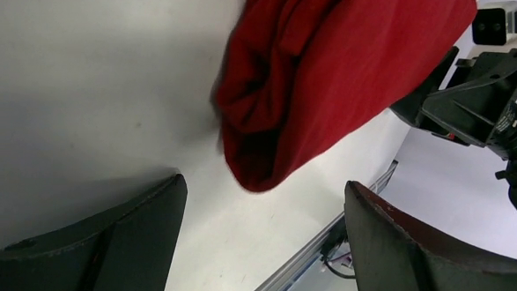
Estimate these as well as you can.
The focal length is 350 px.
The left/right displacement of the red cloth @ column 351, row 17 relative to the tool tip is 3 centimeters to the right.
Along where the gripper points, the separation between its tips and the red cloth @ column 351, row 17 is 2 centimeters.
